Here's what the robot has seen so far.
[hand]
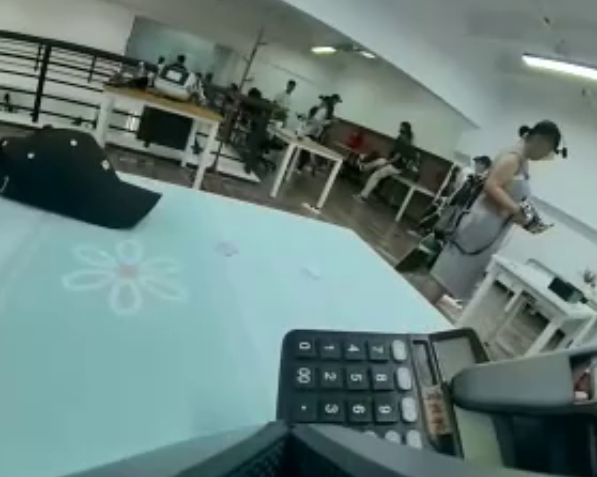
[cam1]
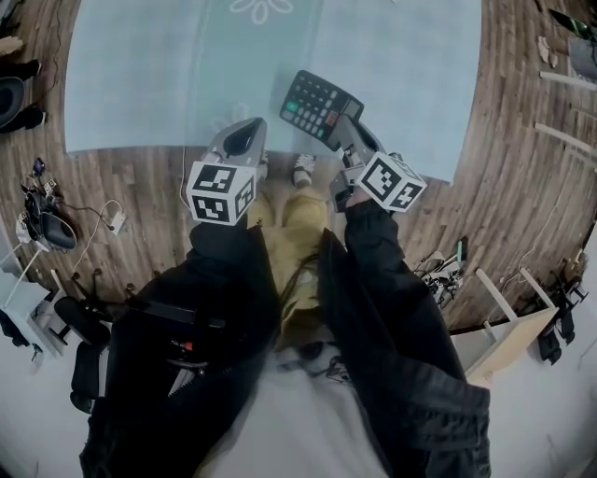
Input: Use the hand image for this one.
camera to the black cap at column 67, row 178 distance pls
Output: roughly 1.4 ft
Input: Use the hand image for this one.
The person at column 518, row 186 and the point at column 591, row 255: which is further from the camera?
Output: the point at column 591, row 255
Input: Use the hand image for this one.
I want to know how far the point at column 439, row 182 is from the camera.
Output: roughly 17.9 ft
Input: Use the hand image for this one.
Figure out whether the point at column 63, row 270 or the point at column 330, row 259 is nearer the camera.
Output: the point at column 63, row 270
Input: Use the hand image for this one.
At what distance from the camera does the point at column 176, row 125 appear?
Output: roughly 11.9 ft
